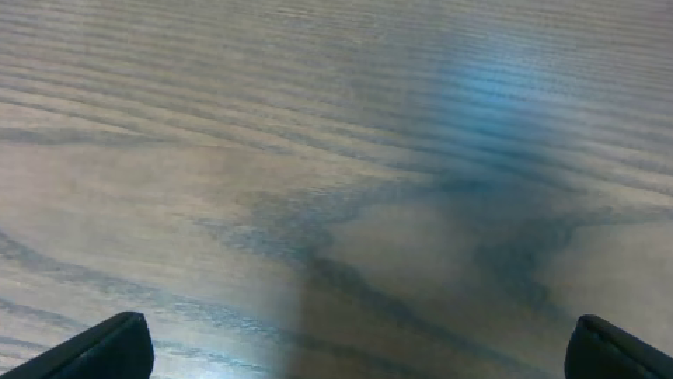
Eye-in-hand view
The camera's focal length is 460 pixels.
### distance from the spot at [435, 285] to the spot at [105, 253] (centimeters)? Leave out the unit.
14

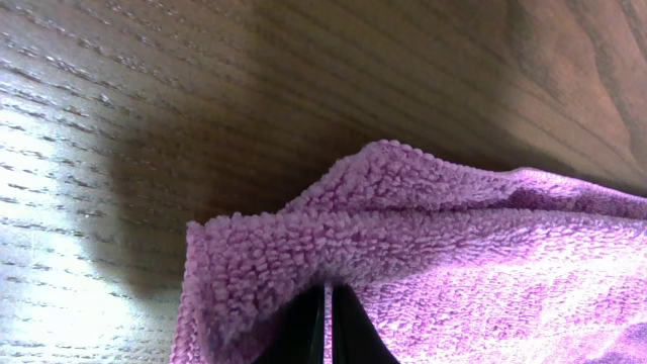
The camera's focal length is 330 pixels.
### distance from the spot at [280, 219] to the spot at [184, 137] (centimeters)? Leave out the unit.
3

